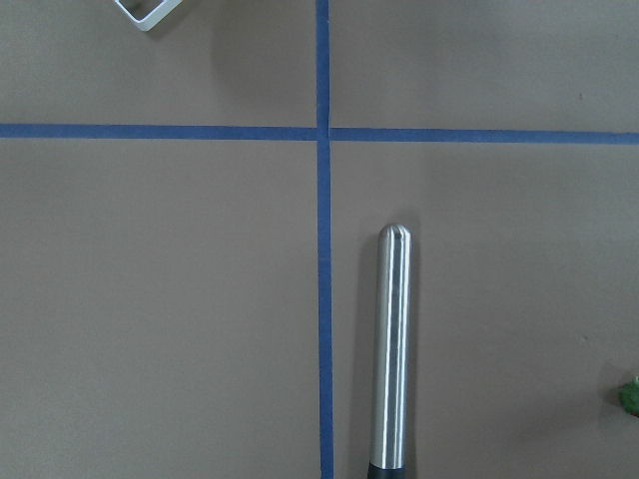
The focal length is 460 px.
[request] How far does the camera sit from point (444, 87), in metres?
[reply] 0.352 metres.
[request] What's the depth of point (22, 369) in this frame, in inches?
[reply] 12.7 inches.
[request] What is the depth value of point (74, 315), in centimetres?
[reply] 32.6 centimetres.
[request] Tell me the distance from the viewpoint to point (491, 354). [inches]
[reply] 14.1 inches.
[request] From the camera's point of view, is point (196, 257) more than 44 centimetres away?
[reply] No.
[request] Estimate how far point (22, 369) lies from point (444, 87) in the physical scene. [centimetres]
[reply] 36.8 centimetres.
